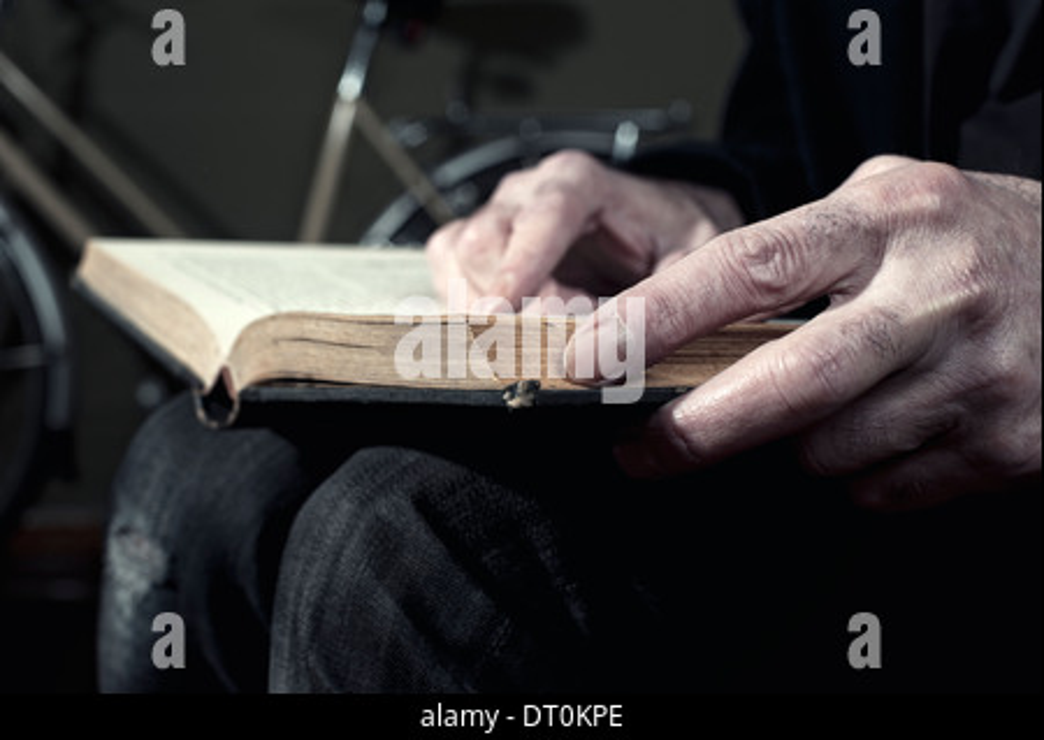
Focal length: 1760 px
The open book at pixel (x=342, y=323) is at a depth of 51.5 cm.
